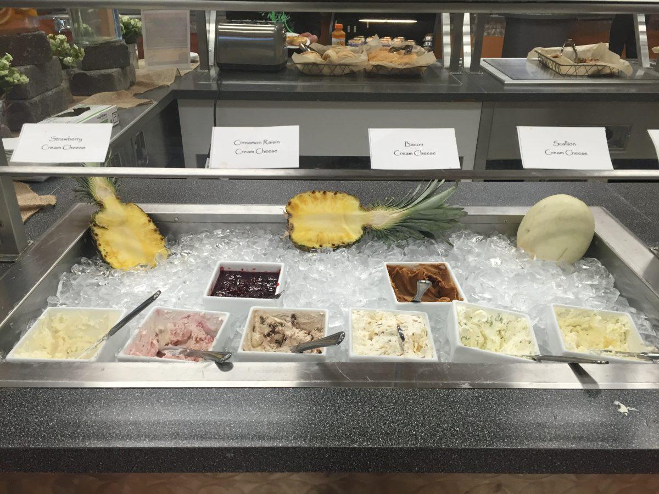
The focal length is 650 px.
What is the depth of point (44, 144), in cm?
93.0
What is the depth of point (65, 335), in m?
0.904
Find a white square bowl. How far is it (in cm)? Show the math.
Pixel: (80, 310)
Edge pixels: (9, 352), (126, 328)
Size in the image = √((126 - 9)² + (352 - 328)²) = 119 px
True size ≈ 16.5 cm
Depth = focal length × true size / size in the image = 650 × 16.5 / 119 = 90.1 cm
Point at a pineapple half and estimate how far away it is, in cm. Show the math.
Pixel: (375, 218)
Edge pixels: (289, 223), (462, 211)
Size in the image = √((462 - 289)² + (223 - 211)²) = 173 px
True size ≈ 29.9 cm
Depth = focal length × true size / size in the image = 650 × 29.9 / 173 = 112.3 cm
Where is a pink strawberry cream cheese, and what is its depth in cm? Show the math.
Pixel: (174, 333)
Edge pixels: (126, 348), (221, 325)
Size in the image = √((221 - 126)² + (348 - 325)²) = 98 px
True size ≈ 13.7 cm
Depth = focal length × true size / size in the image = 650 × 13.7 / 98 = 90.9 cm
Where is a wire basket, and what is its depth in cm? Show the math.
Pixel: (576, 67)
Edge pixels: (537, 60), (619, 73)
Size in the image = √((619 - 537)² + (73 - 60)²) = 83 px
True size ≈ 23.1 cm
Depth = focal length × true size / size in the image = 650 × 23.1 / 83 = 180.9 cm
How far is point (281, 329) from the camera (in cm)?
90.7
